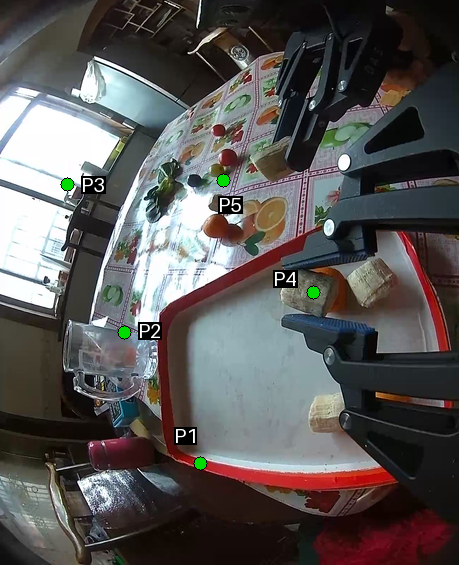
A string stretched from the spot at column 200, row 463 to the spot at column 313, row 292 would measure 22 cm.
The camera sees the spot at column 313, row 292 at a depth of 10 cm.
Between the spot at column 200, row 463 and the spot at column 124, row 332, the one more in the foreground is the spot at column 200, row 463.
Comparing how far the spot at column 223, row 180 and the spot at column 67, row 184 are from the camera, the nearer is the spot at column 223, row 180.
